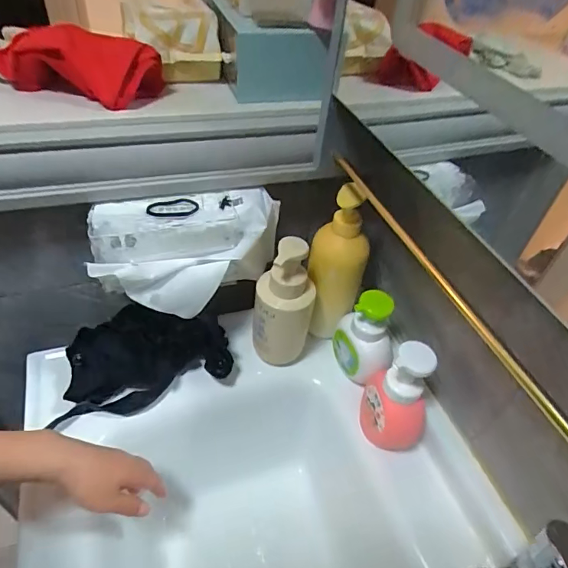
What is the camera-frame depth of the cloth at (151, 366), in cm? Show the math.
Opposite edges: (45, 426), (231, 354)
Actual size parallel to the image plane: about 26.1 cm
Apparent size = sqrt((231 - 45)^2 + (426 - 354)^2) = 199 px
Focal length: about 440 px
Depth = focal length * actual size / apparent size = 440 * 26.1 / 199 = 57.7 cm
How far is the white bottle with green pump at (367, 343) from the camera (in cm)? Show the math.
Opposite edges: (366, 290), (362, 385)
Actual size parallel to the image plane: about 12.5 cm
Apparent size = sqrt((366 - 362)^2 + (385 - 290)^2) = 95 px
Depth = focal length * actual size / apparent size = 440 * 12.5 / 95 = 57.9 cm
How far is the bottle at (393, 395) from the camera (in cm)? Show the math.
Opposite edges: (407, 340), (385, 450)
Actual size parallel to the image plane: about 13.4 cm
Apparent size = sqrt((407 - 385)^2 + (450 - 340)^2) = 112 px
Depth = focal length * actual size / apparent size = 440 * 13.4 / 112 = 52.6 cm
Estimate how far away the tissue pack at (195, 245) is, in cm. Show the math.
Opposite edges: (85, 266), (275, 247)
Actual size parallel to the image plane: about 23.6 cm
Apparent size = sqrt((275 - 85)^2 + (266 - 247)^2) = 191 px
Depth = focal length * actual size / apparent size = 440 * 23.6 / 191 = 54.4 cm
